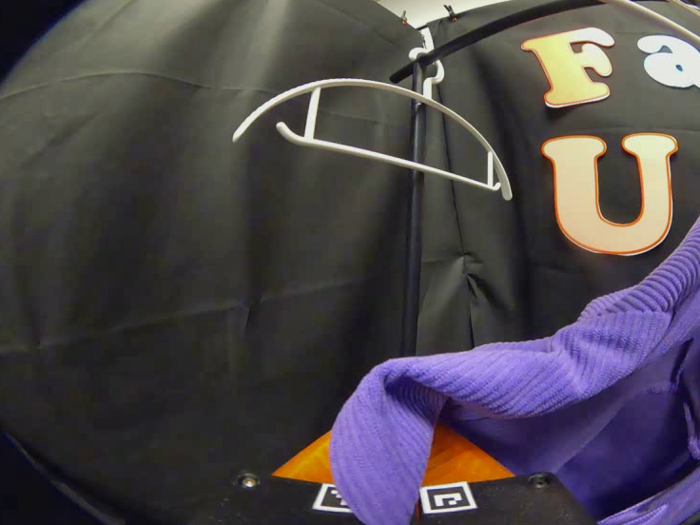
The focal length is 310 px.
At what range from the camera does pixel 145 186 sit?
0.319 m

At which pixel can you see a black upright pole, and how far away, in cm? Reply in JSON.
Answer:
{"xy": [414, 230], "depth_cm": 31.9}

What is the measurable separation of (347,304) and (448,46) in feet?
1.610

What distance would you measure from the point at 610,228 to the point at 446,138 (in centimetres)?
57.3

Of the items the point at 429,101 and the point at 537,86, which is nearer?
the point at 429,101

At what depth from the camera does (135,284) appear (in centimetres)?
31.5

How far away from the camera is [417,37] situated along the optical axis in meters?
0.774

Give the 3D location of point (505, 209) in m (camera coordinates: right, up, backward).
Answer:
(0.414, 0.164, -0.729)

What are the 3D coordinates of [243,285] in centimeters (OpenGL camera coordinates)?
(-15.8, -3.8, -42.6)

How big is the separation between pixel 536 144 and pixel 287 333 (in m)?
0.734

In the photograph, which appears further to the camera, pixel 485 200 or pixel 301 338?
pixel 485 200

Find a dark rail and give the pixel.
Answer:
[511, 21]

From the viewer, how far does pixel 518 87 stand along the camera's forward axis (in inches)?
23.44

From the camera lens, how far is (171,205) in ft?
1.147

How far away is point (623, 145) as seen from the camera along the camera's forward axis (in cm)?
39.6

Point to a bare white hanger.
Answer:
(369, 135)

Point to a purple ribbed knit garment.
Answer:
(644, 342)

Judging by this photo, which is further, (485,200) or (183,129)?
(485,200)

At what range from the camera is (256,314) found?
438 millimetres

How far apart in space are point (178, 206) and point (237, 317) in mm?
194

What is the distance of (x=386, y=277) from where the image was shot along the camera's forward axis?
62.4 centimetres
